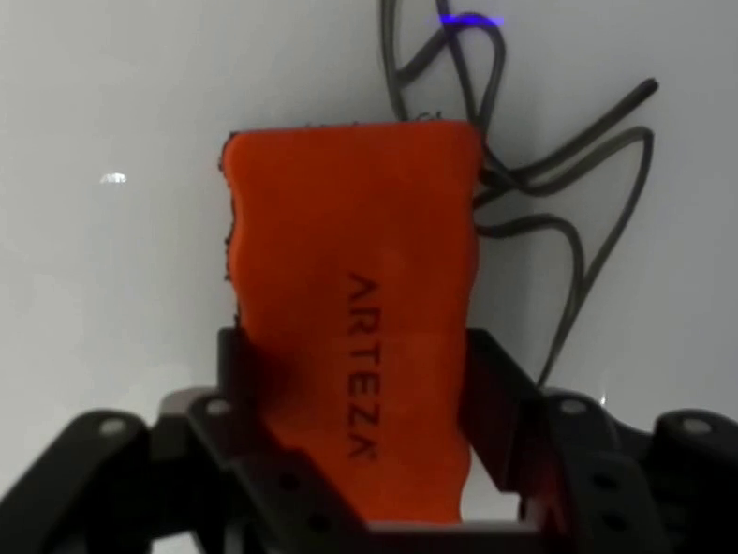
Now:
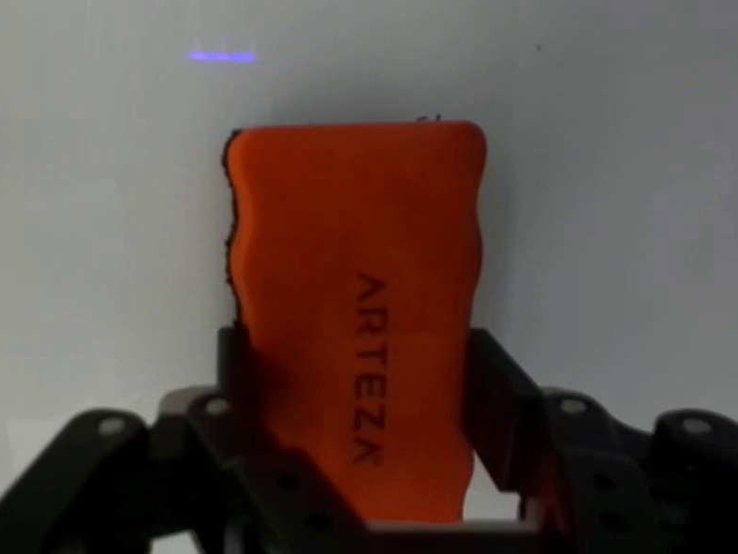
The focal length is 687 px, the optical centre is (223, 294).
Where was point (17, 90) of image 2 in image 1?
out of view
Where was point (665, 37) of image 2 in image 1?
out of view
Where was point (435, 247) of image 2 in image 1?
moved
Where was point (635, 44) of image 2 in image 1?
out of view
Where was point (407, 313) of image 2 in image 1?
moved
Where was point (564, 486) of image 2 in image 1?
on the gripper
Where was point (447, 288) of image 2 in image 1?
moved
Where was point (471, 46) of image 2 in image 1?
out of view
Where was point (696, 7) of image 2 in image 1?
out of view
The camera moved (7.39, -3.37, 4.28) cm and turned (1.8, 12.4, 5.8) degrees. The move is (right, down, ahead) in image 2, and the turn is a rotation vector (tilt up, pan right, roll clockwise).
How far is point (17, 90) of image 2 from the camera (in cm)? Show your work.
Same point in image 1: out of view, so can't triangulate
Depth ~ 13.9 cm
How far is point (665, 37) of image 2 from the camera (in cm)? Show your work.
Same point in image 1: out of view, so can't triangulate
Depth ~ 20.0 cm
